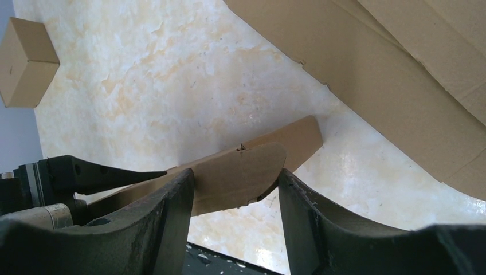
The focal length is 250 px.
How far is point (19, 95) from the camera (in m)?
0.517
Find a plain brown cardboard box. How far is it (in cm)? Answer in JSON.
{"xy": [29, 60], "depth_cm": 44.6}
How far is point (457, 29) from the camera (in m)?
0.170
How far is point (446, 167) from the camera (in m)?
0.192
